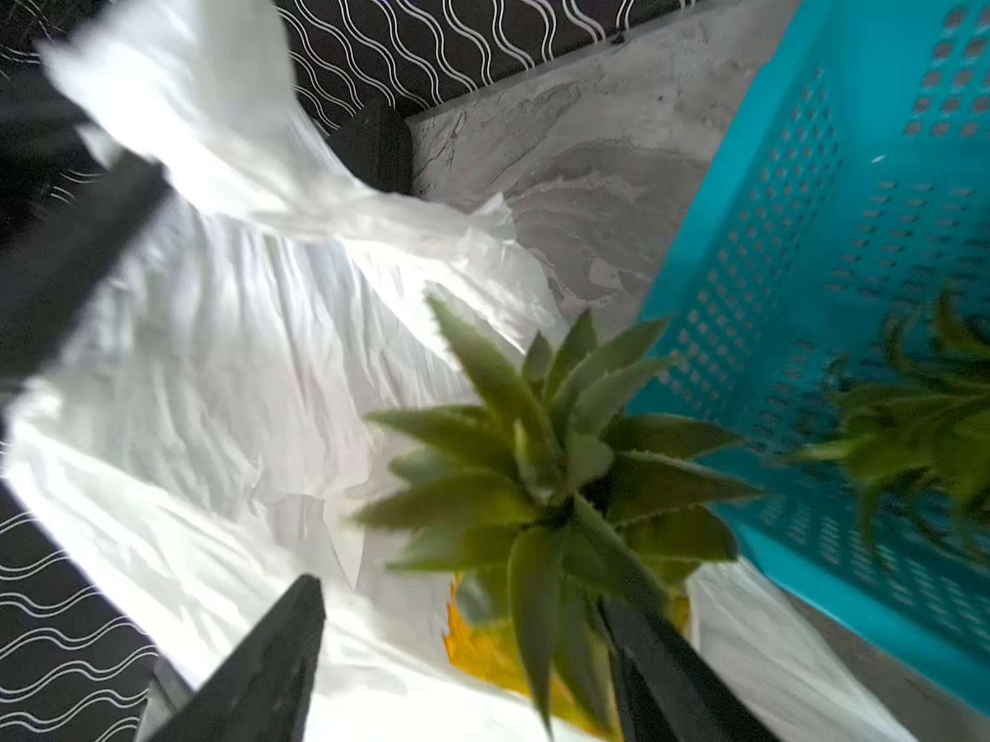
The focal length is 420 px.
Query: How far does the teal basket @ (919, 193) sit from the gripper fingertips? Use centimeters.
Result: Approx. 32.9 cm.
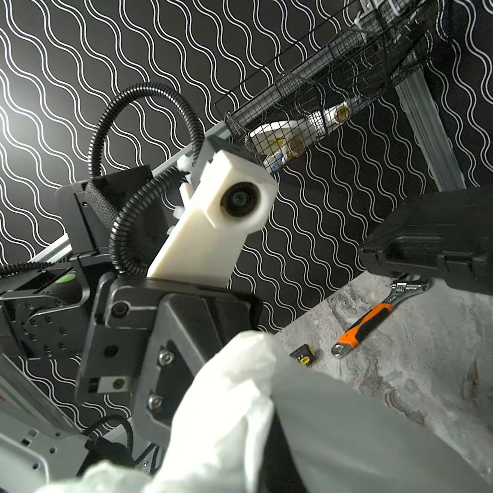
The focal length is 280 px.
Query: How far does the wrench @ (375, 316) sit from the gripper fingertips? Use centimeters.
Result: Approx. 41.1 cm.
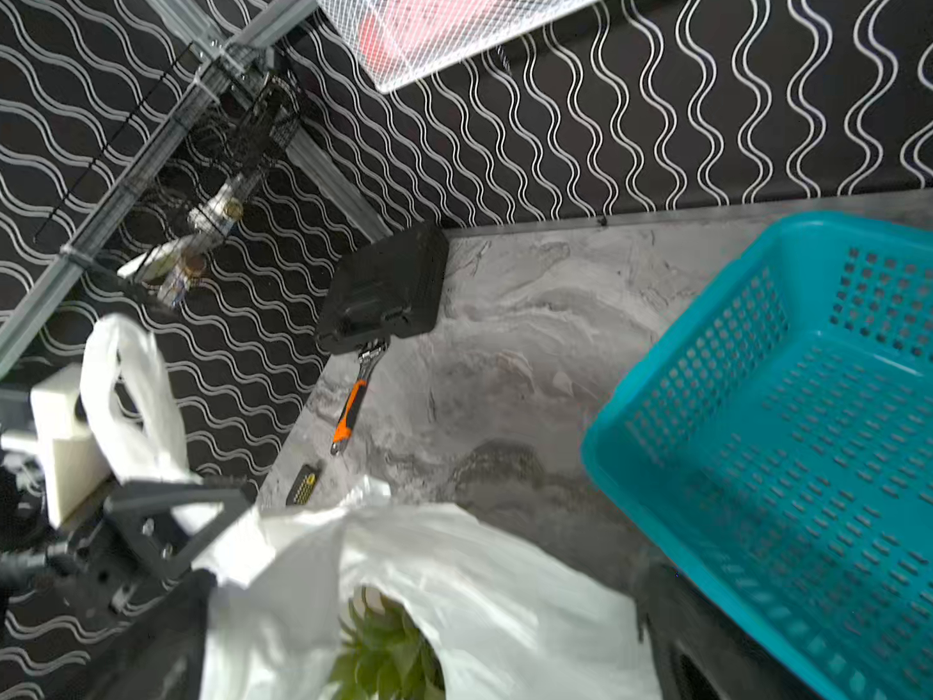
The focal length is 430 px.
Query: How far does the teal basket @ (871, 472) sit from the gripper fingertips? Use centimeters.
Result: Approx. 40.4 cm.
